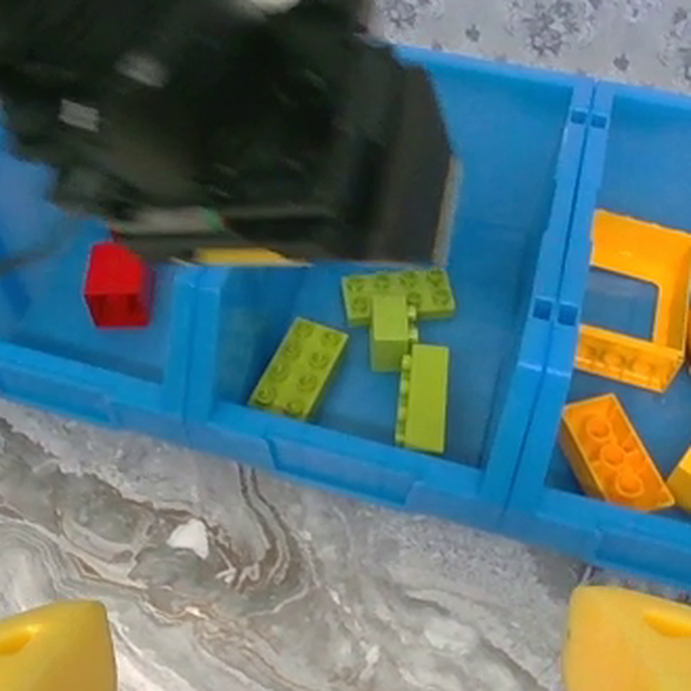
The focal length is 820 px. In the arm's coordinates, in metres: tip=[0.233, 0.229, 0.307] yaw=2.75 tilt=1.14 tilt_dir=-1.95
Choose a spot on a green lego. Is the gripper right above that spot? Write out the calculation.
Green lego: pixel (393, 311)
Spot straight below the gripper: below the image
Gap right in the image ≈ 0.028 m
Gap up in the image ≈ 0.259 m
Image right, in the arm's axes = (cos(yaw), sin(yaw)) = (cos(2.75), sin(2.75)) = (-0.924, 0.382)
Image up, in the arm's axes = (-sin(yaw), cos(yaw)) = (-0.382, -0.924)
Move = gap right × image right + gap up × image up = 0.028 × (-0.924, 0.382) + 0.259 × (-0.382, -0.924) = (-0.125, -0.229) m
Goal = tip + move = (0.233, 0.229) + (-0.125, -0.229) = (0.108, 0.000) m
Length of the move = √((-0.125)² + (-0.229)²) = 0.261 m
Lined up (within 0.02 m)? 0.261 ≥ 0.02, so no
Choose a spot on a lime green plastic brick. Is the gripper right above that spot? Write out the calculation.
Lime green plastic brick: pixel (290, 389)
Spot straight below the gripper: below the image
Gap right in the image ≈ -0.028 m
Gap up in the image ≈ 0.218 m
Image right, in the arm's axes = (cos(yaw), sin(yaw)) = (cos(2.75), sin(2.75)) = (-0.924, 0.382)
Image up, in the arm's axes = (-sin(yaw), cos(yaw)) = (-0.382, -0.924)
Move = gap right × image right + gap up × image up = -0.028 × (-0.924, 0.382) + 0.218 × (-0.382, -0.924) = (-0.057, -0.212) m
Goal = tip + move = (0.233, 0.229) + (-0.057, -0.212) = (0.176, 0.017) m
Length of the move = √((-0.057)² + (-0.212)²) = 0.220 m
Lined up (within 0.02 m)? 0.220 ≥ 0.02, so no
